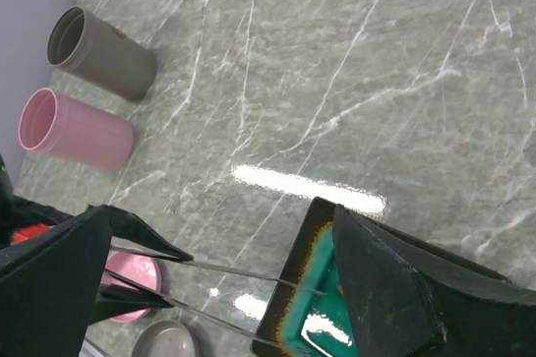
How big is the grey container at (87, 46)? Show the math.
Actual size: about 18.4 cm
Edges: (53, 29), (152, 79)
Size in pixels = sqrt((152 - 53)^2 + (79 - 29)^2) = 111 px
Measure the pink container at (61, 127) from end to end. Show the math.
Actual size: about 18.4 cm
Edges: (22, 115), (131, 143)
Size in pixels = sqrt((131 - 22)^2 + (143 - 115)^2) = 113 px
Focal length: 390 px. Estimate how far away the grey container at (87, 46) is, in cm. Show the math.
Depth = focal length * actual size / size in pixels = 390 * 18.4 / 111 = 64.6 cm
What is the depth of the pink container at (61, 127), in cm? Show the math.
Depth = focal length * actual size / size in pixels = 390 * 18.4 / 113 = 63.5 cm
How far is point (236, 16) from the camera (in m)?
0.64
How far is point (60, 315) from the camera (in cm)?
10.7
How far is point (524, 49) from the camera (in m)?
0.40
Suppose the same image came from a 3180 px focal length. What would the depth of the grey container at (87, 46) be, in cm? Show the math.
Depth = focal length * actual size / size in pixels = 3180 * 18.4 / 111 = 527.1 cm
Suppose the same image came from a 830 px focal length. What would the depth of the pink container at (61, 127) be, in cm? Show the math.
Depth = focal length * actual size / size in pixels = 830 * 18.4 / 113 = 135.2 cm
